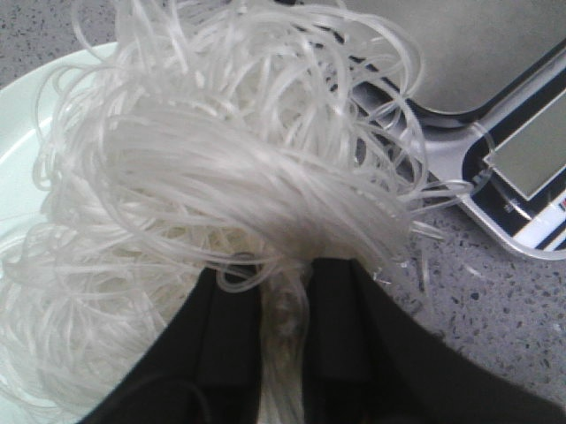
Query: how far between the spot at column 205, row 274 and the spot at column 21, row 267
A. 4.5 centimetres B. 7.7 centimetres
Result: B.
Query: Measure how far the spot at column 483, row 157 and the spot at column 26, row 216 are from each other.
A. 18.0 centimetres B. 9.1 centimetres
Result: A.
Query: i need the depth for the spot at column 511, row 283
A. 26.3 centimetres B. 16.3 centimetres C. 10.1 centimetres
Result: B.
Query: How far away from the viewer does the spot at column 483, row 157 sit?
A. 15.9 centimetres B. 31.1 centimetres
Result: A.
